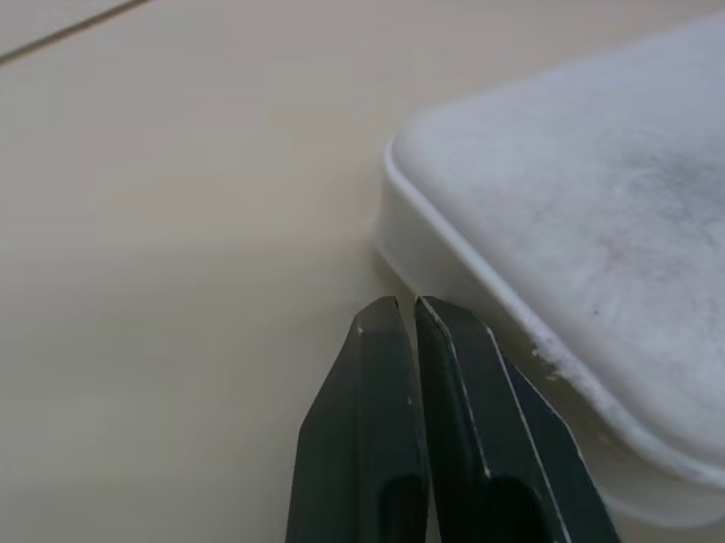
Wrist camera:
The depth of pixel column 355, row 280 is 0.116 m.
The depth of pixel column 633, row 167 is 0.098 m.
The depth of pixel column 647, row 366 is 0.071 m.
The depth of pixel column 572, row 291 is 0.078 m.
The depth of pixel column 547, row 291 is 0.079 m.
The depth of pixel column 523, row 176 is 0.094 m.
